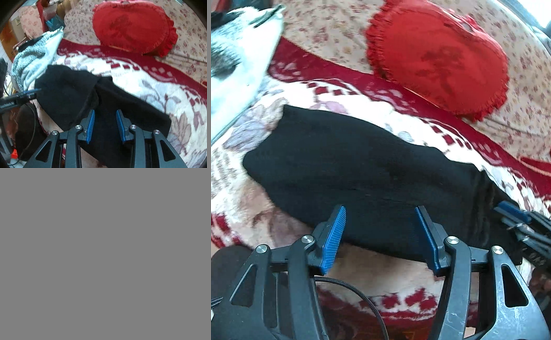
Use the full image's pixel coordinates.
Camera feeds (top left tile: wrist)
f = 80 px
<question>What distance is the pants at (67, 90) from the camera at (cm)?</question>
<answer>Around 17.7 cm.</answer>
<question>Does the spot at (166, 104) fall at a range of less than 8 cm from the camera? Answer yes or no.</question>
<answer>No.</answer>
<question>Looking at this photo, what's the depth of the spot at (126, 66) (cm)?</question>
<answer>Around 22.9 cm.</answer>
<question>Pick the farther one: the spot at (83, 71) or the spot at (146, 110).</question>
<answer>The spot at (83, 71).</answer>
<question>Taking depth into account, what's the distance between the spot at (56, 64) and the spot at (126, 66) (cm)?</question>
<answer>Around 32.3 cm.</answer>
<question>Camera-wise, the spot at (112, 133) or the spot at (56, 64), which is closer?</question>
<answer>The spot at (112, 133).</answer>
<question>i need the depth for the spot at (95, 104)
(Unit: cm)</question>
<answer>Around 13.6 cm.</answer>
